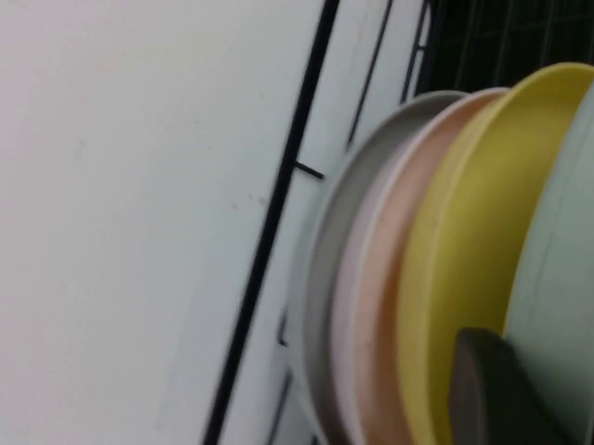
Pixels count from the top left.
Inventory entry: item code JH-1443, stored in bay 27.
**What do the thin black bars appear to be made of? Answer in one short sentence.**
They appear to be made of metal wire with a black finish.

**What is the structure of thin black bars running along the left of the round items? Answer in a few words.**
A black wire rack

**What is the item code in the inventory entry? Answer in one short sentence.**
The item code is JH-1443.

**How far is the point at [369, 219] from me, looking through this camera, in cm? A rough figure will do.**
Around 23cm.

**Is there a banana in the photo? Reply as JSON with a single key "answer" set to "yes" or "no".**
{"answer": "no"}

**Find the depth of the point at [570, 398]. Measure in cm. A rough figure will do.**
Around 10cm.

**Say the depth of the pink plate near [380, 307]. Measure in cm. A rough figure will do.**
Around 23cm.

**Camera-to-grey plate near [325, 279] range, in cm? A rough figure will do.**
Around 25cm.

